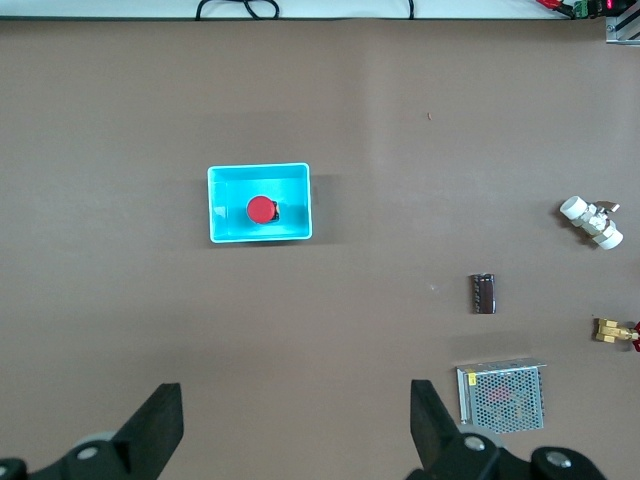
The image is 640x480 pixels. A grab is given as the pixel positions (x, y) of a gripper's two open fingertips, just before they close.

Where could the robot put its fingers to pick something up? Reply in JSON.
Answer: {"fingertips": [[468, 292], [496, 293]]}

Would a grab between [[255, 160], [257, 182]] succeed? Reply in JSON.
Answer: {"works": true}

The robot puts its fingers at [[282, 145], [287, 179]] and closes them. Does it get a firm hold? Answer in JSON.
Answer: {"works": false, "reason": "off_balance"}

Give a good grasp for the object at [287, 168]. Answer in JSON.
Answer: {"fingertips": [[239, 156], [243, 188]]}

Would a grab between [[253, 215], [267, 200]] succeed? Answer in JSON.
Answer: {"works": false, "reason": "too_narrow"}

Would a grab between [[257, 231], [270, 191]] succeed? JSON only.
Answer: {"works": true}

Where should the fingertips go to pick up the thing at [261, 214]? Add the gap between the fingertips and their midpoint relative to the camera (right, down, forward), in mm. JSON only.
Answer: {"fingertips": [[252, 229], [274, 193]], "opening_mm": 61, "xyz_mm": [-88, -48, 572]}

